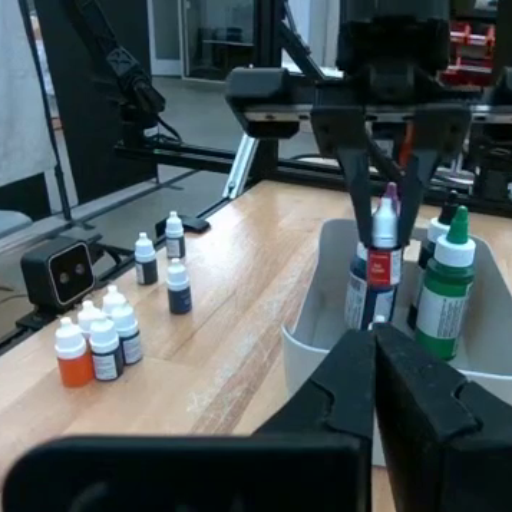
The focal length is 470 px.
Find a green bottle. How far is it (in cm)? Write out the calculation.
Location: (446, 293)
Edge pixels: (421, 276), (470, 288)
Apparent size = √((470 − 421)² + (288 − 276)²) = 50 px
True size ≈ 3.5 cm
Depth = focal length × true size ÷ apparent size = 470 × 3.5 ÷ 50 = 32.9 cm
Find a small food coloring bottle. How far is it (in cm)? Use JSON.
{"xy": [382, 266], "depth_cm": 25.8}
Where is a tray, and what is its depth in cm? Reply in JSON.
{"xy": [496, 352], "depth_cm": 30.0}
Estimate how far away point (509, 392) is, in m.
0.226
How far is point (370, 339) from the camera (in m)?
0.095
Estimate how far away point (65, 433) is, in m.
0.273
